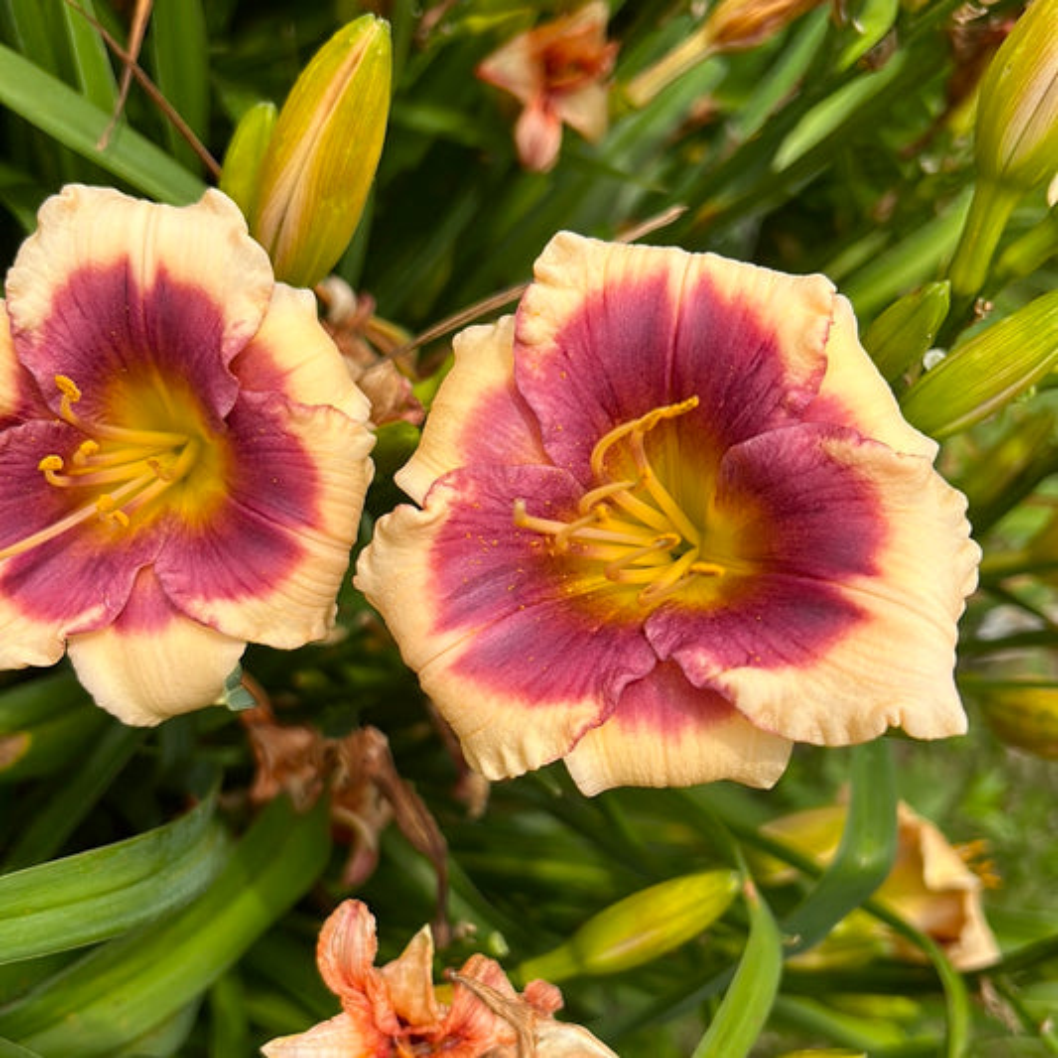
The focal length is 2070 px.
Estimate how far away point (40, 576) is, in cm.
40.4
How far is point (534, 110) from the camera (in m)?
0.49
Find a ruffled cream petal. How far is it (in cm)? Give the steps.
Position in the image: (886, 626)
Edges: (810, 741), (953, 491)
Size in pixels = √((953 - 810)² + (741 - 491)²) = 288 px
True size ≈ 5.2 cm
Depth = focal length × true size / size in pixels = 2070 × 5.2 / 288 = 37.4 cm
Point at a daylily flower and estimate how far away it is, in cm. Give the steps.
Position in the image: (671, 530)
Edges: (397, 477), (969, 584)
Size in pixels = √((969 - 397)² + (584 - 477)²) = 582 px
True size ≈ 10.9 cm
Depth = focal length × true size / size in pixels = 2070 × 10.9 / 582 = 38.8 cm
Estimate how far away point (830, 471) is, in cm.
38.0
